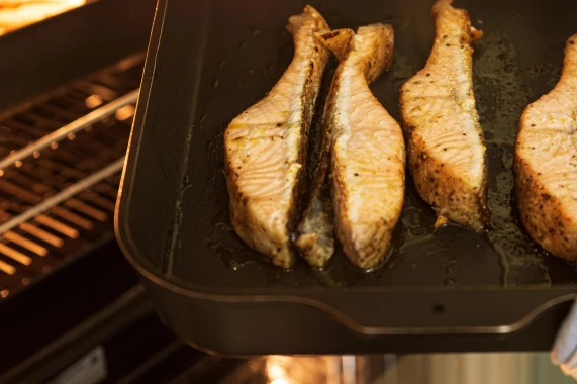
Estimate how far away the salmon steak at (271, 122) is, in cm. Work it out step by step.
Edges: (307, 5), (262, 254)
Actual size ≈ 14.3 cm
Apparent size = √((307 - 262)² + (254 - 5)²) = 253 px
Focal length ≈ 1100 px
Distance from the camera = focal length × actual size / apparent size = 1100 × 14.3 / 253 = 62.2 cm
